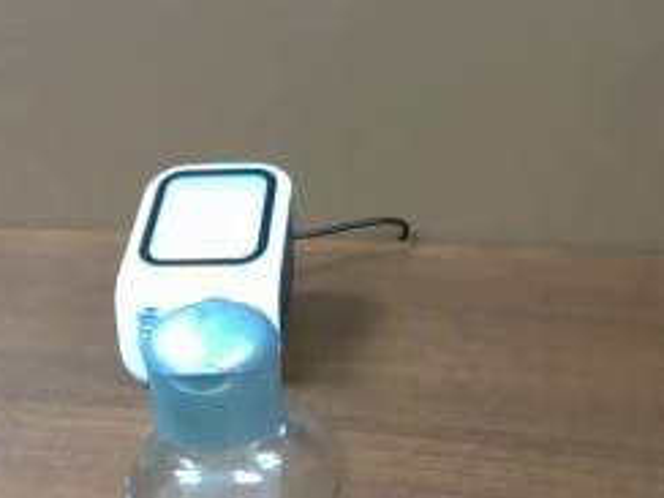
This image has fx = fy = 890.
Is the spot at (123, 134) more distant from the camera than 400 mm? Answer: Yes.
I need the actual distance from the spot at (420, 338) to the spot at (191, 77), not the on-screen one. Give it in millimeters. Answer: 263 mm.
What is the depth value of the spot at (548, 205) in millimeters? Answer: 621 mm.
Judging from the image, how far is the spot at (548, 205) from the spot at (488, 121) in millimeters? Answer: 74 mm.
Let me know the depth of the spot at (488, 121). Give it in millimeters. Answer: 604 mm.
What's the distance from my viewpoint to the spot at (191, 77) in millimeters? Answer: 641 mm.
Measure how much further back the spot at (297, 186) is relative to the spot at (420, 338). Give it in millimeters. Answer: 136 mm.
